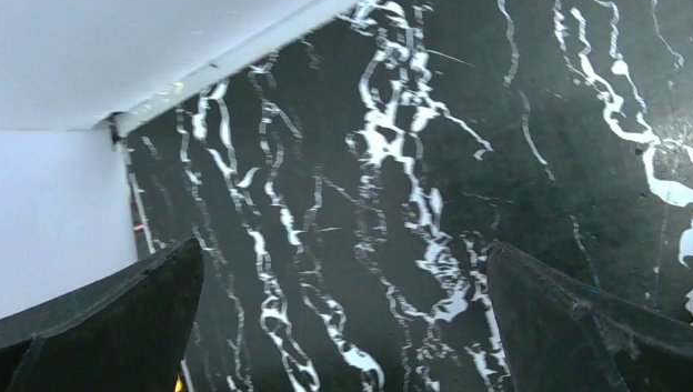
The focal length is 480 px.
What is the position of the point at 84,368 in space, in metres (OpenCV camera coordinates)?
(-0.046, 0.030, 0.084)

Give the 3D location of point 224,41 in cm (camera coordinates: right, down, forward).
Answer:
(-9.4, -12.0, 37.2)

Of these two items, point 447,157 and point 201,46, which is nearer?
point 447,157

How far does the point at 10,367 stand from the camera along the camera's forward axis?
0.216 ft

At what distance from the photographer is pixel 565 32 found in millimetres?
260

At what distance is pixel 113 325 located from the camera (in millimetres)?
94

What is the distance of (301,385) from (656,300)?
0.809 feet

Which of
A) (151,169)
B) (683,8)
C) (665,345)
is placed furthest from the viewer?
(151,169)

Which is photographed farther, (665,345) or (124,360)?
(124,360)

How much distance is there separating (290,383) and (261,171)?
16.5cm

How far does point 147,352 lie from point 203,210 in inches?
11.83

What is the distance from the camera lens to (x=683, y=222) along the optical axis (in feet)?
0.79

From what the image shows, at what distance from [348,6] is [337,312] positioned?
0.700 feet

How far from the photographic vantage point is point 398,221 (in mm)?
317

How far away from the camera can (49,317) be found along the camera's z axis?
86 millimetres

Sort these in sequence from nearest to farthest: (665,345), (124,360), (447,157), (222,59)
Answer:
(665,345)
(124,360)
(447,157)
(222,59)

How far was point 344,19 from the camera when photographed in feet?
1.06

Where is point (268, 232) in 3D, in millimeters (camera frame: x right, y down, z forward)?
(-60, 28, 369)

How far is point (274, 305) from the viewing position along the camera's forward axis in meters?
0.37

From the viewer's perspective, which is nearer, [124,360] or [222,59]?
[124,360]

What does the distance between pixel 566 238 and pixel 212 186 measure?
0.871 feet

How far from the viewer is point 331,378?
0.35 m

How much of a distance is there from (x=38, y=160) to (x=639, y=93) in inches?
18.18
